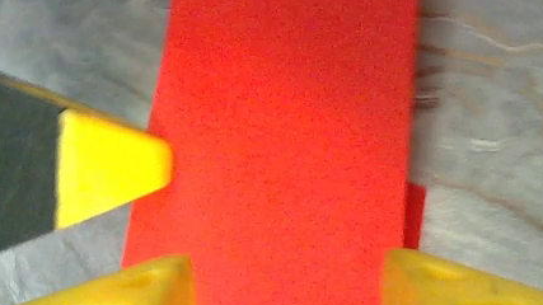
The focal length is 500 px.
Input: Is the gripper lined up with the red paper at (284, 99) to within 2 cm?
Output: yes
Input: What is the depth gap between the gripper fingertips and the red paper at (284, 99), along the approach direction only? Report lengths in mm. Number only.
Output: 60
